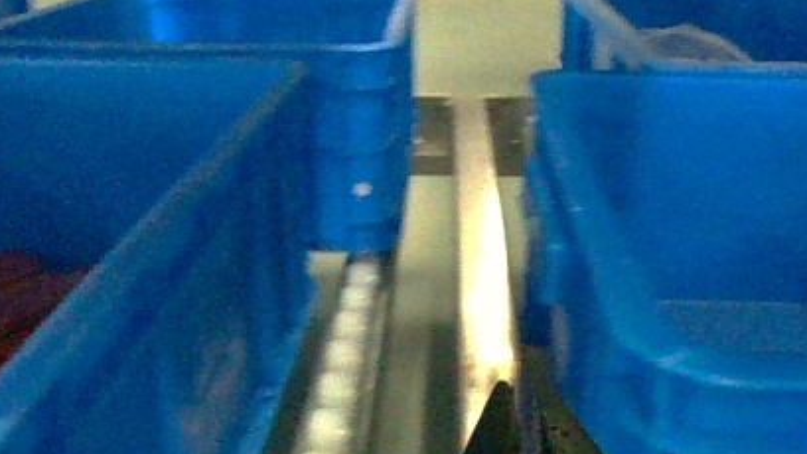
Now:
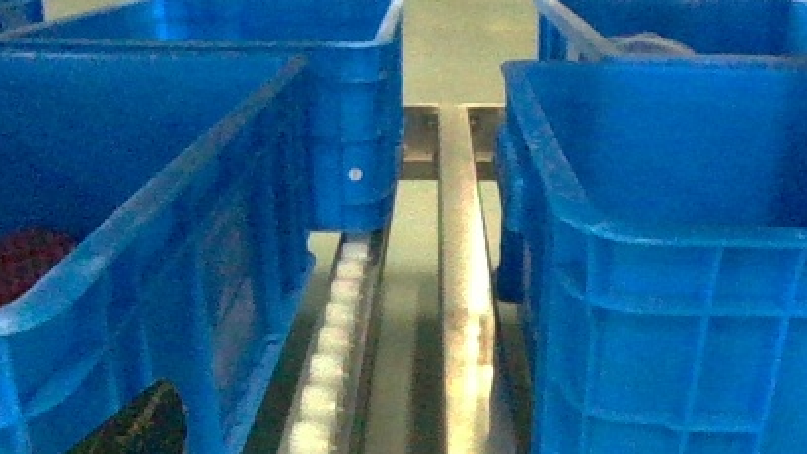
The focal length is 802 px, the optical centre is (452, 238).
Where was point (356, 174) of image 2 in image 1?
[363, 189]
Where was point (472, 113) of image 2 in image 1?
[490, 104]
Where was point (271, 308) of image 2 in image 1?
[265, 358]
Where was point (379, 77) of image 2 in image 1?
[389, 83]
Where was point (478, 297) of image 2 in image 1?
[500, 343]
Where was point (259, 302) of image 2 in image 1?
[250, 356]
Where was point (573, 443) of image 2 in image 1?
out of view
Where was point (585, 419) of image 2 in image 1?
out of view
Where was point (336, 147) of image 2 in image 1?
[340, 160]
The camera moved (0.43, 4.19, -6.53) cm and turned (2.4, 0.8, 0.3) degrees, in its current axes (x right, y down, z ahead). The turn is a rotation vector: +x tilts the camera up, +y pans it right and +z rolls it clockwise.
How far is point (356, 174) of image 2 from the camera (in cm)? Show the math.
In image 1: (363, 189)
Lens distortion: small
Without the rotation = (363, 189) rotated by (-2.4, -0.8, -0.3) degrees = (352, 223)
Parallax in y = 223 − 174 = 49 px
Pixels from centre = 223 − 238 = -15 px
Depth = (focal length × move down − pixels from centre × move ahead) ÷ parallax = (802 × 4.19 − (-15) × (-6.53)) ÷ 49 = (3360.38 − 97.95) ÷ 49 = 3262.43 ÷ 49 = 66.6 cm
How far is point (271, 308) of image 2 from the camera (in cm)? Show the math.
In image 1: (265, 358)
Lens distortion: small
Without the rotation = (265, 358) rotated by (-2.4, -0.8, -0.3) degrees = (252, 394)
Parallax in y = 394 − 308 = 86 px
Pixels from centre = 394 − 238 = 156 px
Depth = (focal length × move down − pixels from centre × move ahead) ÷ parallax = (802 × 4.19 − 156 × (-6.53)) ÷ 86 = (3360.38 − (-1018.68)) ÷ 86 = 4379.06 ÷ 86 = 50.9 cm
